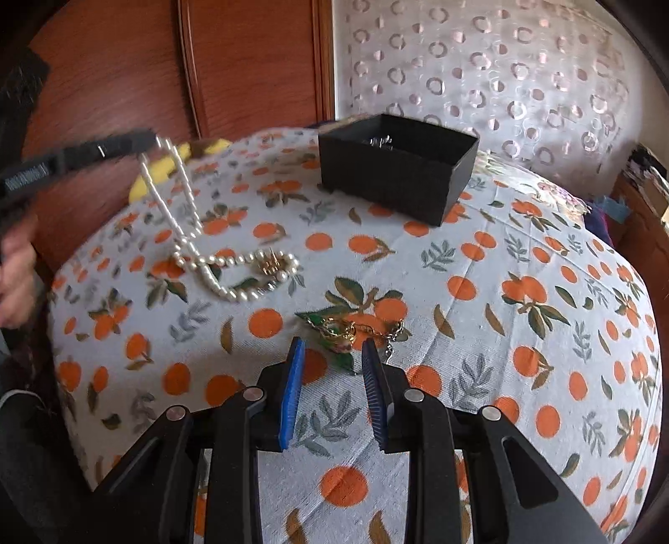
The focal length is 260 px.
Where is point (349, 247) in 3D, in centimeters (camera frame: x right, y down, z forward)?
(1.2, -2.6, 19.0)

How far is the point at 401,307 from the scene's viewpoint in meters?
0.15

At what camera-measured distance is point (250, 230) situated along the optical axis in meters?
0.21

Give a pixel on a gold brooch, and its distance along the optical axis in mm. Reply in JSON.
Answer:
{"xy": [272, 265], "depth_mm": 180}

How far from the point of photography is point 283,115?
997mm

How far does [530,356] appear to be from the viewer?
0.12 meters

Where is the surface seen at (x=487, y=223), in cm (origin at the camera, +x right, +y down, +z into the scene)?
(14.5, -5.5, 20.8)

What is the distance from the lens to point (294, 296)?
0.16 meters

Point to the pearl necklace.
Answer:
[210, 280]

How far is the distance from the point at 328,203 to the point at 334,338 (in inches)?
5.56

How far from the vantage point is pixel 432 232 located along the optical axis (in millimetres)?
199

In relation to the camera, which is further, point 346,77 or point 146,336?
point 346,77

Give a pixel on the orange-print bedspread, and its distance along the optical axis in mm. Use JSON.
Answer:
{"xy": [522, 334], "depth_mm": 133}

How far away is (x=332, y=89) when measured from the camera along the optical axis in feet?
6.08

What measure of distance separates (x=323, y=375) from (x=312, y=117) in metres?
1.39

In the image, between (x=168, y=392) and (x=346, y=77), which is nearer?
(x=168, y=392)

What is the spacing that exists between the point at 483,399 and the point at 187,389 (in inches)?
6.52

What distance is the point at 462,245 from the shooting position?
0.19 metres

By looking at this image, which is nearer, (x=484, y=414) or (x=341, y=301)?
(x=484, y=414)

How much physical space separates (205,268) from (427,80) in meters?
2.14
